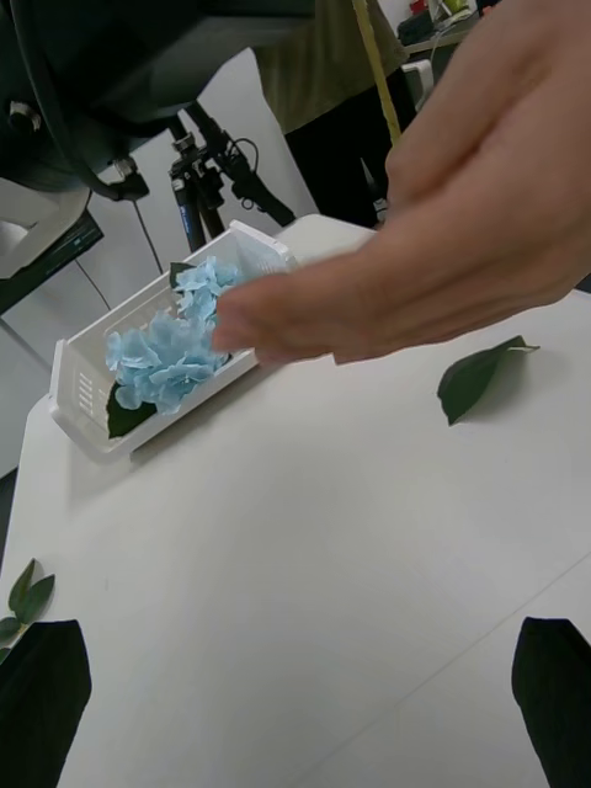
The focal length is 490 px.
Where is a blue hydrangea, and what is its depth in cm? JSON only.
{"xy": [163, 365], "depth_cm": 60.1}
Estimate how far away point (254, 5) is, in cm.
16.4
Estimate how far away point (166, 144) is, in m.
1.98
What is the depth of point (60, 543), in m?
0.59
